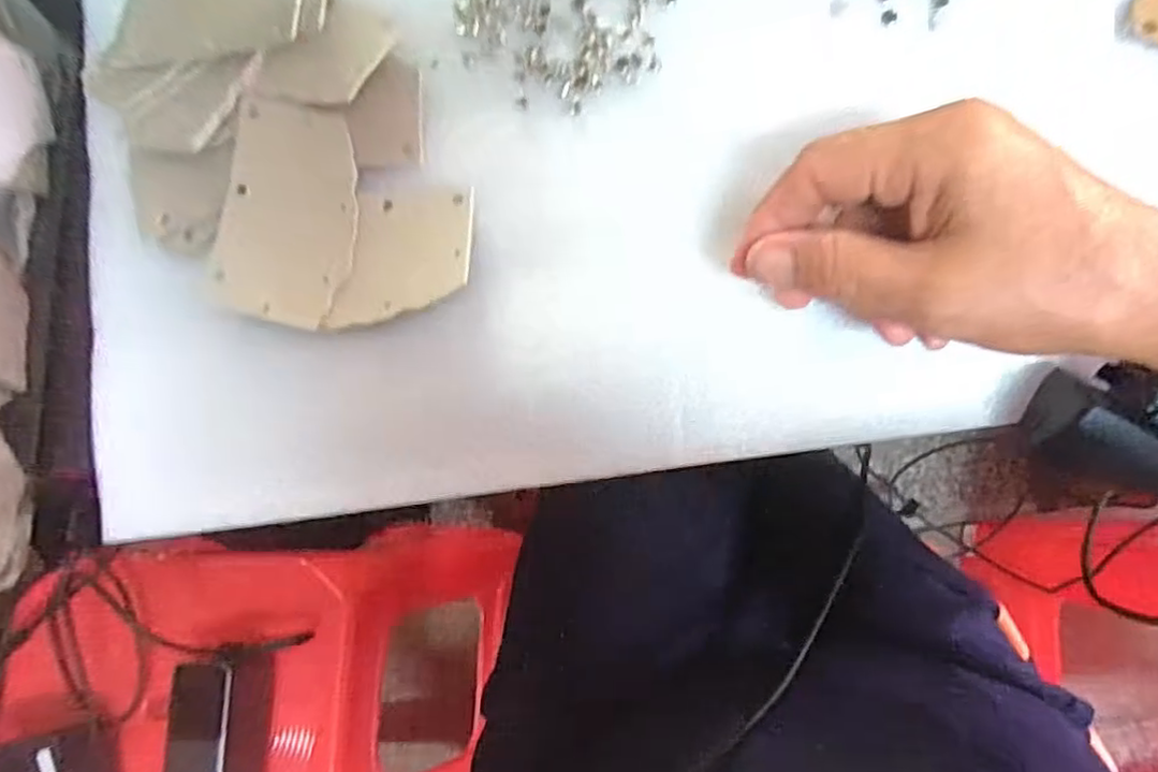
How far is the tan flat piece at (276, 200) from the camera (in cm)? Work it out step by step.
Endpoints: (313, 108), (270, 323)
True size ≈ 8.8 cm
Size in pixels = sqrt((313 - 270)^2 + (323 - 108)^2) = 219 px
Focal length ≈ 680 px
Distance = focal length * true size / size in pixels = 680 * 8.8 / 219 = 27.3 cm
